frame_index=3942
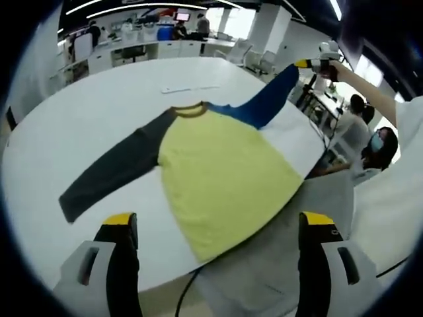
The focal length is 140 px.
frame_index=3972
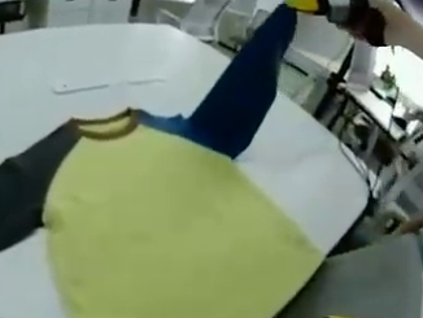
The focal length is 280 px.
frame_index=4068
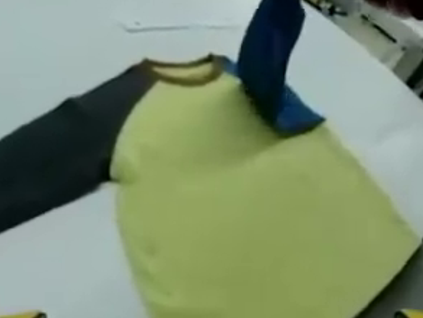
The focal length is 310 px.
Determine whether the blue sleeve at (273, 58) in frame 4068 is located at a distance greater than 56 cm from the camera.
no
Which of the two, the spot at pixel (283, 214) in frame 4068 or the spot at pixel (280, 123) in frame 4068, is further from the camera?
spot at pixel (280, 123) in frame 4068
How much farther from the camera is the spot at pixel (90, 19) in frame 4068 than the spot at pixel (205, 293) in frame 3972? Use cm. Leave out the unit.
24.6
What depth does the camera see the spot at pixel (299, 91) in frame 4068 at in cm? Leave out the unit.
53.0
